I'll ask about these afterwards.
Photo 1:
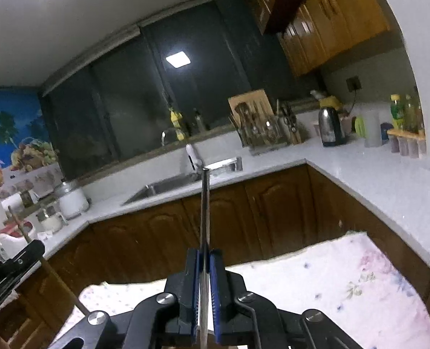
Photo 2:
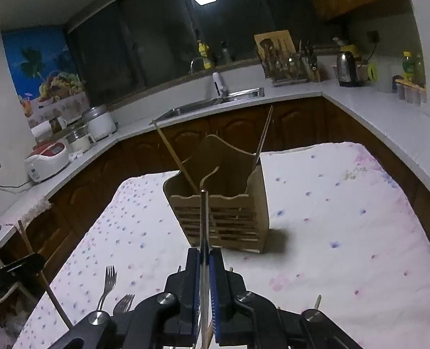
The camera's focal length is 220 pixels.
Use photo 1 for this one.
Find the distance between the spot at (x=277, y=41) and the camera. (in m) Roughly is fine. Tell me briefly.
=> The camera is 1.7 meters from the spot at (x=277, y=41).
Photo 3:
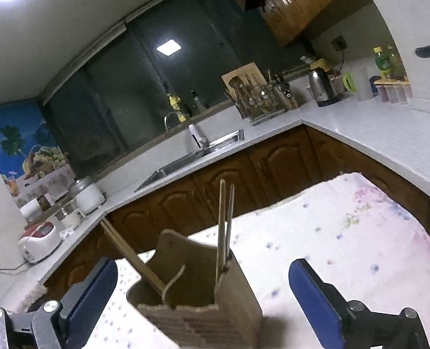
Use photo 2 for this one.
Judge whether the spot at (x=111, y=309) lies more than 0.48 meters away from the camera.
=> no
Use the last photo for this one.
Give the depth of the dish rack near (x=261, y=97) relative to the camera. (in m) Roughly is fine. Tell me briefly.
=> Roughly 1.5 meters from the viewpoint.
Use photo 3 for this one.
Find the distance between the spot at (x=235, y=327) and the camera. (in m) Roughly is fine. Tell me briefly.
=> Estimated at 0.2 meters.
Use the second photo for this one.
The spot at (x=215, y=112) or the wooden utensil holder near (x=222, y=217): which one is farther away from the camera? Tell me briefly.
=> The farther one is the spot at (x=215, y=112).
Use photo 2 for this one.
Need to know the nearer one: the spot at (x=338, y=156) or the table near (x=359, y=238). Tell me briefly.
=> I'd say the table near (x=359, y=238).
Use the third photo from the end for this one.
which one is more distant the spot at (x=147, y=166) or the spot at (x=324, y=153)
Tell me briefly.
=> The spot at (x=147, y=166) sits farther back.
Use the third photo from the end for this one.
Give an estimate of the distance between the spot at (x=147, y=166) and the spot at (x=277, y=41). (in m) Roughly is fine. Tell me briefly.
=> roughly 1.6 meters
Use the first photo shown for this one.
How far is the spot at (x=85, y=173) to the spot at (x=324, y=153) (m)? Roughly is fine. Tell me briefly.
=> approx 2.1 meters
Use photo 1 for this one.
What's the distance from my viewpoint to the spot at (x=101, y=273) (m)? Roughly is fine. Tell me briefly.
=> It's about 1.3 meters away.
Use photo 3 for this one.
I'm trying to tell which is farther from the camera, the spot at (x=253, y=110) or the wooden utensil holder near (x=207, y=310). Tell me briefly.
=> It's the spot at (x=253, y=110).
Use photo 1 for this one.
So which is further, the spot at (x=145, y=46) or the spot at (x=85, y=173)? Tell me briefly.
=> That's the spot at (x=85, y=173).
